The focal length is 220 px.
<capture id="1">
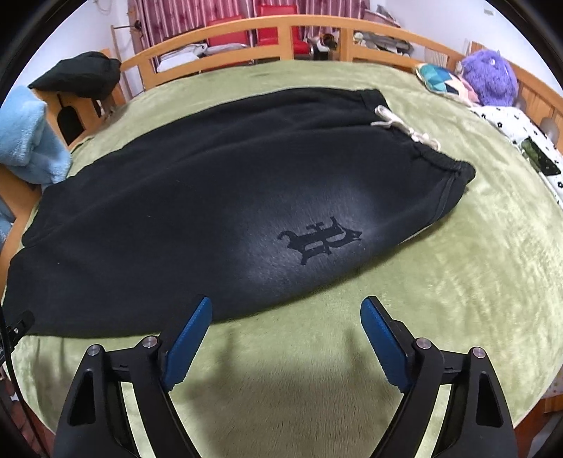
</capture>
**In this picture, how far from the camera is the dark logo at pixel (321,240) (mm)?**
Roughly 195 millimeters.

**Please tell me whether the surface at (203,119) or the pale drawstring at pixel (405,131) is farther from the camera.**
The surface at (203,119).

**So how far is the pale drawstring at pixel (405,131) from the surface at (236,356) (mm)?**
Roughly 387 millimeters.

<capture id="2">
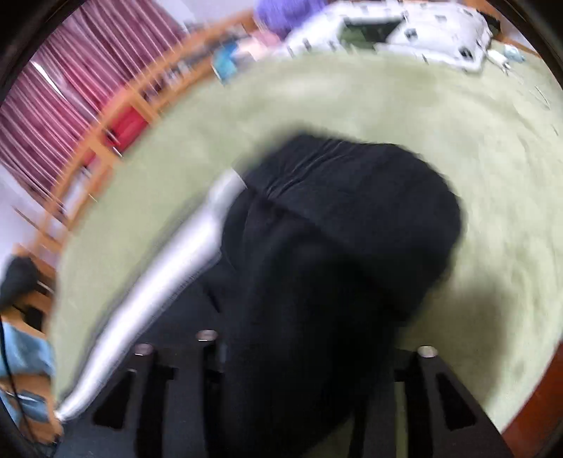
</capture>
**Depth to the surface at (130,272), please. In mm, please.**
Roughly 252 millimeters.

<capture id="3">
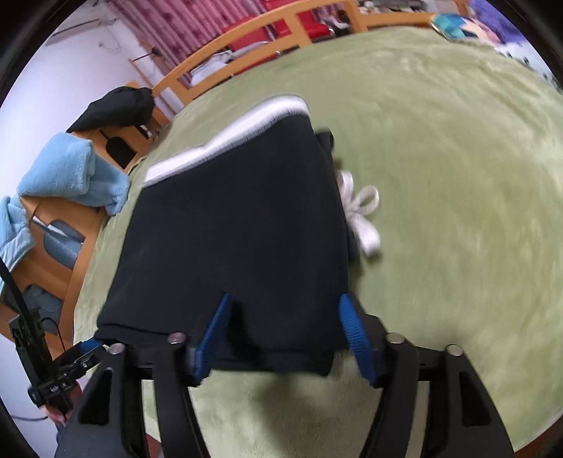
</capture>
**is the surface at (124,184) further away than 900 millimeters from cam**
No.

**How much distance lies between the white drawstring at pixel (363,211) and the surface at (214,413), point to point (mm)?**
Roughly 227 millimeters.

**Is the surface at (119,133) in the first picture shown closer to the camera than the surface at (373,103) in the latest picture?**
No.

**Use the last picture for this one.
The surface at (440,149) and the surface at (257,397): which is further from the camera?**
The surface at (440,149).

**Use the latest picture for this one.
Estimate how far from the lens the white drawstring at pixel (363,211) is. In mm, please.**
Roughly 179 millimeters.

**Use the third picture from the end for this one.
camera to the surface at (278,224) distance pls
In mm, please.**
Roughly 207 millimeters.

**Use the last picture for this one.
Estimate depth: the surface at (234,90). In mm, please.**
Roughly 679 millimeters.

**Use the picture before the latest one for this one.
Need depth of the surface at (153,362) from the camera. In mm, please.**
Roughly 63 millimeters.

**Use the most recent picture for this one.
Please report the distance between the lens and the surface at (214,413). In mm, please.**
Roughly 143 millimeters.

